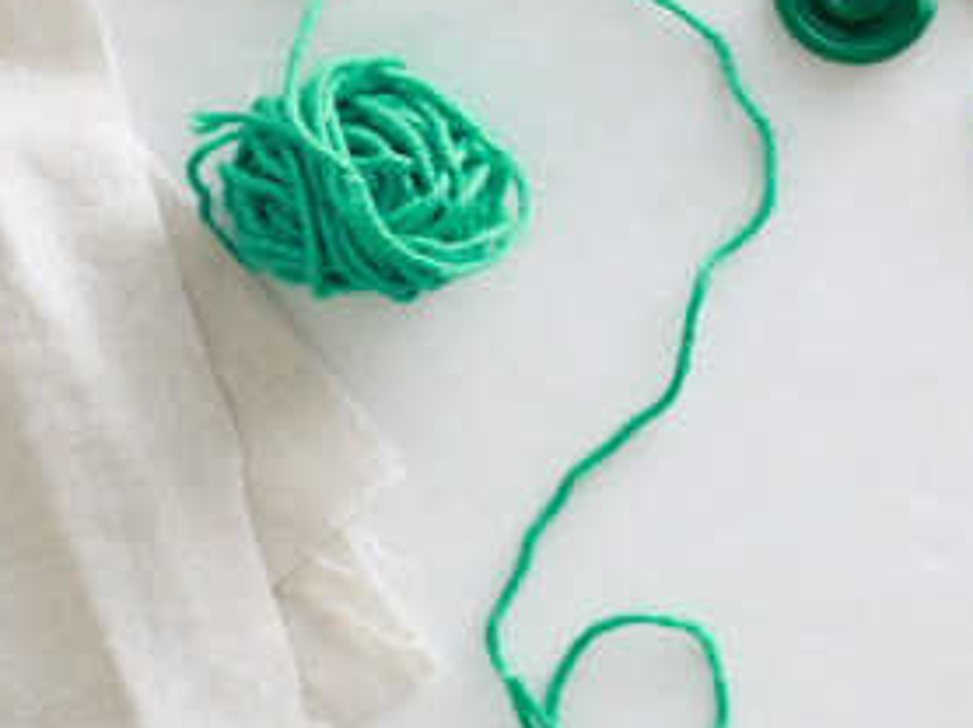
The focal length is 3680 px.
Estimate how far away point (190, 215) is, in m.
0.402
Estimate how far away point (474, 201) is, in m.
0.390
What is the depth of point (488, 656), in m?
0.409
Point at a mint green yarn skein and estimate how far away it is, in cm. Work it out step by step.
Pixel: (358, 180)
Edge pixels: (190, 159), (526, 208)
Span in pixels = sqrt((526 - 190)^2 + (208 - 159)^2) = 340 px
Actual span: about 3.6 cm
Depth = focal length * actual span / span in pixels = 3680 * 3.6 / 340 = 39.0 cm
